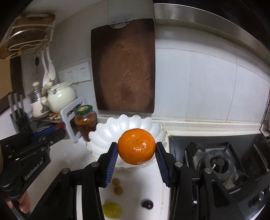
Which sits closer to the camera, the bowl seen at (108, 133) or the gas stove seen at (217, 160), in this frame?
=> gas stove
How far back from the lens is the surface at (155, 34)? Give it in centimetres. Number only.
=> 30.2
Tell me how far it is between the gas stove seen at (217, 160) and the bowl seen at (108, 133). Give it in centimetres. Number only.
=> 43.3
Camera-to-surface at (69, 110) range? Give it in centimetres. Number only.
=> 37.2
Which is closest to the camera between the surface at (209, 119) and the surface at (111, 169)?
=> surface at (111, 169)
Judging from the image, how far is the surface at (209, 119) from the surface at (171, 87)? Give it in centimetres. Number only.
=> 26.1
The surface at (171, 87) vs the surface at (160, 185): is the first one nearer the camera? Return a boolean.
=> false
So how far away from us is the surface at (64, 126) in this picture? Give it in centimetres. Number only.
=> 14.6
